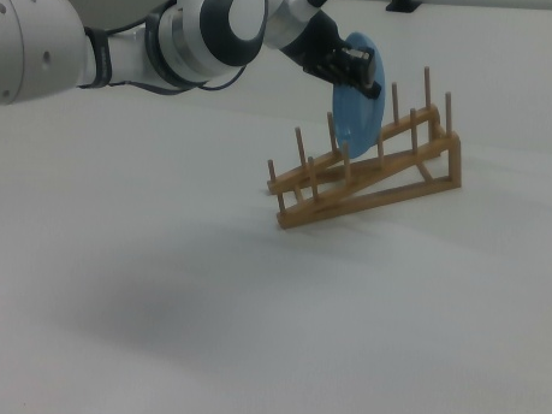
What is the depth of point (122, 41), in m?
0.833
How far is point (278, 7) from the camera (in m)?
0.870
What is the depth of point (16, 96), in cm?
63.6
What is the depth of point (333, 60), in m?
0.962
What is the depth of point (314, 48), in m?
0.924
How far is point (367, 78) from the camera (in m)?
0.974
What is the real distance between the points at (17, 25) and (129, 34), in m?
0.245
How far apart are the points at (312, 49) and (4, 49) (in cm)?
41.8
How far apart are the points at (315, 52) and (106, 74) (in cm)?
26.7
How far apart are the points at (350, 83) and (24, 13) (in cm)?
50.1
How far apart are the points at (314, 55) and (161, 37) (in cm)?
20.5
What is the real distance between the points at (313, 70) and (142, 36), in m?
0.265
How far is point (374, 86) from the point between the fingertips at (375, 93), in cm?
2.5
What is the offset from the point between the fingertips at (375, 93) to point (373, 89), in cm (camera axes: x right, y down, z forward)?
-0.6, -0.3, -2.4
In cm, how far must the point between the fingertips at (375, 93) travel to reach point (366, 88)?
2.9
